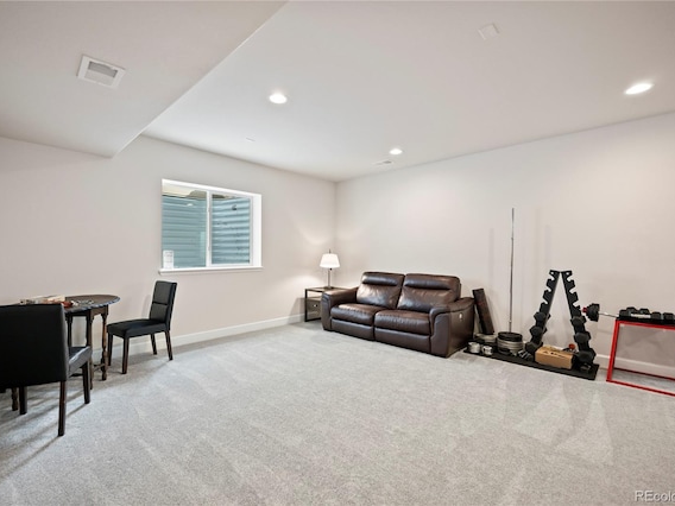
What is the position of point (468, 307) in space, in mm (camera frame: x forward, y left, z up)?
(4303, -1702, -702)

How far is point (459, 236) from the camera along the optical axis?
4.84 metres

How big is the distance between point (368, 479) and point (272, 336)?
312 centimetres

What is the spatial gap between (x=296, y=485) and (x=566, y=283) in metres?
3.45

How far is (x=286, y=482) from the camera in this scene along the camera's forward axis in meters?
1.74

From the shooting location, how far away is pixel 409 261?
5.38 metres

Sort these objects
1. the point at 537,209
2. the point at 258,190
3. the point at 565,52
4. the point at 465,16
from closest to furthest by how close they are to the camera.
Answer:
the point at 465,16 < the point at 565,52 < the point at 537,209 < the point at 258,190

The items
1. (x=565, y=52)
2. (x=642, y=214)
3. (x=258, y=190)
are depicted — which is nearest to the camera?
(x=565, y=52)

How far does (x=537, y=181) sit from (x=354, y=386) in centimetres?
335

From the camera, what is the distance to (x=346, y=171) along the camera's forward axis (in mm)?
5668

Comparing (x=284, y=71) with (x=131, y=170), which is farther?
(x=131, y=170)

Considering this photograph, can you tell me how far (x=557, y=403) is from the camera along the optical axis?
8.86ft

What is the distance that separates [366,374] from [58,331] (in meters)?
2.53

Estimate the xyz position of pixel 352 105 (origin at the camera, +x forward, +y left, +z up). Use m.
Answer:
(3.10, -0.14, 1.39)

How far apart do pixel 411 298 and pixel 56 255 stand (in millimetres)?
4306

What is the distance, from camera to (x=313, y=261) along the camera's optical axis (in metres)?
6.06

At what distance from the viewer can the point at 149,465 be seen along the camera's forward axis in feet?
6.13

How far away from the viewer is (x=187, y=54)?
1.86 meters

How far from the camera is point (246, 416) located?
8.02 ft

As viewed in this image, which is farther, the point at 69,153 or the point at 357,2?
the point at 69,153

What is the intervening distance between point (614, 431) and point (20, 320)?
4004mm

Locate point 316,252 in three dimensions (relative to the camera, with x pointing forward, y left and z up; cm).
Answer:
(613, 39, 1)

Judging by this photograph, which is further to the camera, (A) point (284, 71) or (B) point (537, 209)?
(B) point (537, 209)
